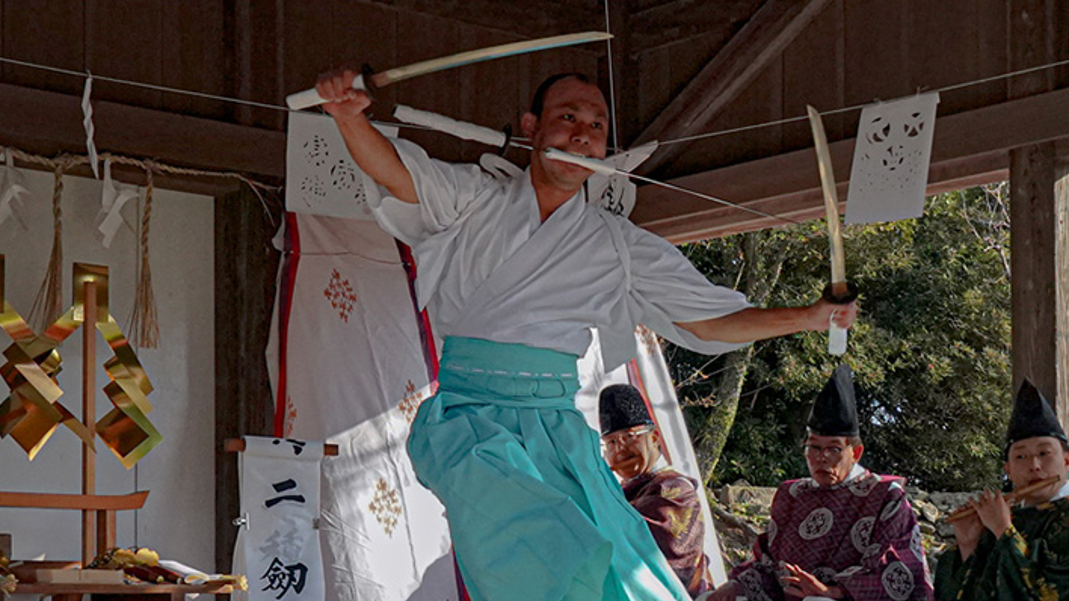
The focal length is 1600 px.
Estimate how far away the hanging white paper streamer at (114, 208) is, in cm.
550.4
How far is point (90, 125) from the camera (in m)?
5.301
